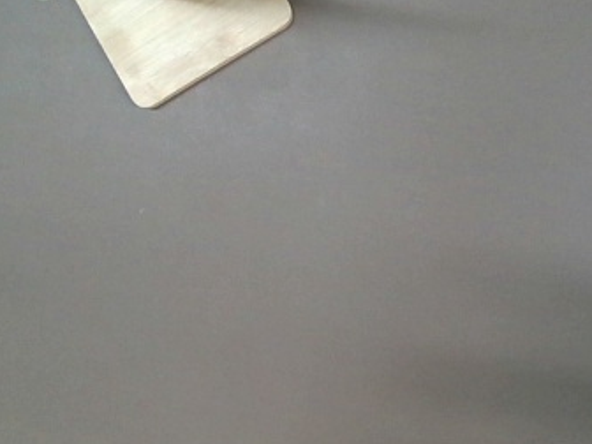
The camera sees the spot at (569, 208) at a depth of 58.2cm.
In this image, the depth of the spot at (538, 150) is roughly 58.2cm.
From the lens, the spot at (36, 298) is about 65.4cm away.
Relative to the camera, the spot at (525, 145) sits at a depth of 58.3cm.
